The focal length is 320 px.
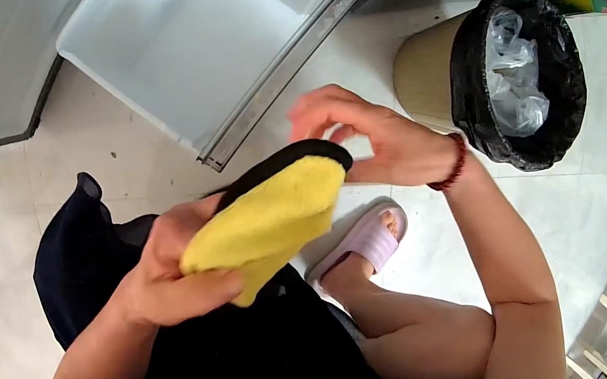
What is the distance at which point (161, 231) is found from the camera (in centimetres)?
17.3

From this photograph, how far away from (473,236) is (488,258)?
0.095 ft

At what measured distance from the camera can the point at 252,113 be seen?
0.38 m

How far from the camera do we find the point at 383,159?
251mm

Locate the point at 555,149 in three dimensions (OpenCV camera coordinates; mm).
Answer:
(397, -66, 386)

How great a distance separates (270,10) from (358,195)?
0.42 meters

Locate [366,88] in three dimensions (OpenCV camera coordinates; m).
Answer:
(0.122, -0.196, 0.592)

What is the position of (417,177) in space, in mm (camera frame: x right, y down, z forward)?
(93, -10, 252)

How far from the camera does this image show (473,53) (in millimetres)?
332

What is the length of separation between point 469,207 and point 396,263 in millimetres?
483

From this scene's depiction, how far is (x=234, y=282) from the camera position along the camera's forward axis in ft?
0.55

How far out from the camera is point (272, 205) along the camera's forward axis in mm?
167

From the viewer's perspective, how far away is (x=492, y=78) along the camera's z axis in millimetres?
419

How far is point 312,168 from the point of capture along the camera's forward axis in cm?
17.2

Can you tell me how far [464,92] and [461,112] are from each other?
3.2 cm

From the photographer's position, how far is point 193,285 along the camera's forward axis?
159 mm
